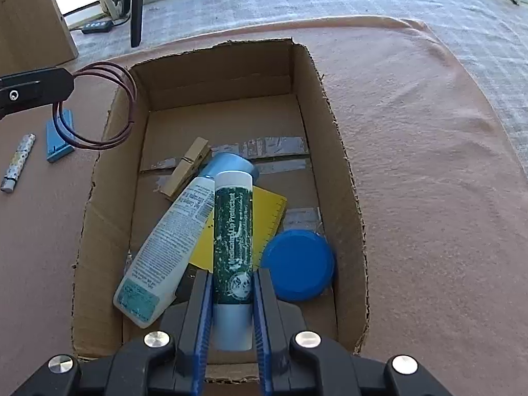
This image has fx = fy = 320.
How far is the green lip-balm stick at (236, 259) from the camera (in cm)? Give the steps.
Physical size ≈ 1.4 cm
Opposite edges: (213, 259), (252, 259)
Apparent size = 252 - 213 = 39 px
Depth = focal length · physical size / apparent size = 320 · 1.4 / 39 = 11.5 cm
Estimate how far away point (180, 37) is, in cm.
40.1
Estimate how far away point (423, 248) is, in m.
0.211
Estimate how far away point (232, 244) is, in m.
0.115
